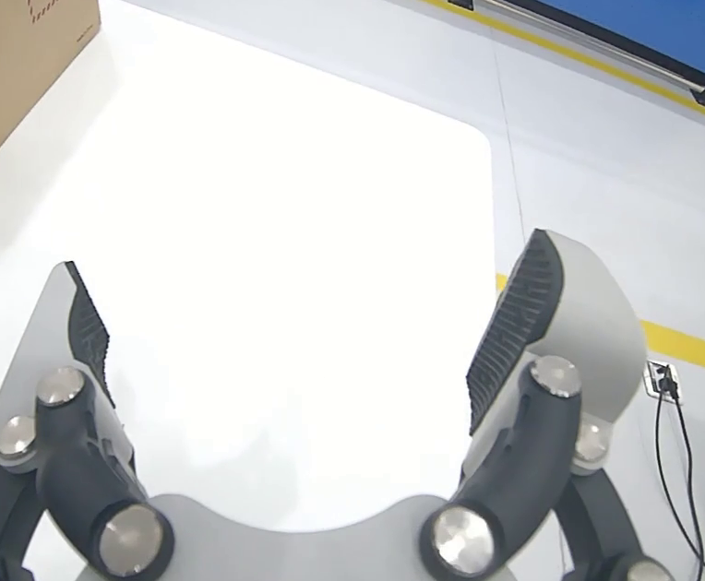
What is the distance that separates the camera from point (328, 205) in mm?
391

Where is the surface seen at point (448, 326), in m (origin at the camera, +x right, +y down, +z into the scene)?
(0.075, 0.030, 0.373)

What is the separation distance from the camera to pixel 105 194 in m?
0.331

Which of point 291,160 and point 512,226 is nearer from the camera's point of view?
point 291,160

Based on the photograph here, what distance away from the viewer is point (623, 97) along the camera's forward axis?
199.1 centimetres

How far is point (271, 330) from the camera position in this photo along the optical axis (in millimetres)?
326

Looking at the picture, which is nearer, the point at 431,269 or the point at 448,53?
the point at 431,269

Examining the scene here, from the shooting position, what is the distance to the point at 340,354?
33.4 centimetres

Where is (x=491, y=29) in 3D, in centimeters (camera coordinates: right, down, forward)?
(65.4, -119.1, 193.6)

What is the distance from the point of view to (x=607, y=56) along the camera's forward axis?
214.7cm

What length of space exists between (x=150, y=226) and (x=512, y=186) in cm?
135.0

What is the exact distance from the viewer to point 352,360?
0.335 meters

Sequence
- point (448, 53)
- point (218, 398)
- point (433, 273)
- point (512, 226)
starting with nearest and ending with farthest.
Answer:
point (218, 398) < point (433, 273) < point (512, 226) < point (448, 53)

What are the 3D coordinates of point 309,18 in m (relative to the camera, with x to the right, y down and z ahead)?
(-0.166, -1.042, 1.593)

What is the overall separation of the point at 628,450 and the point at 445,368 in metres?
1.021

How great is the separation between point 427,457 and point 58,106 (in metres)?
0.408

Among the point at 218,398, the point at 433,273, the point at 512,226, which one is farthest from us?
the point at 512,226

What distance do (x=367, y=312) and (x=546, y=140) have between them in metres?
1.580

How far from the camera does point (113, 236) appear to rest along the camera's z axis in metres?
0.318

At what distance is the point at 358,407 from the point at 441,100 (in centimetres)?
150.1

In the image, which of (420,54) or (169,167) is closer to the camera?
(169,167)

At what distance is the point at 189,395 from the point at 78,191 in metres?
0.181

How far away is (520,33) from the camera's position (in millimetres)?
1994
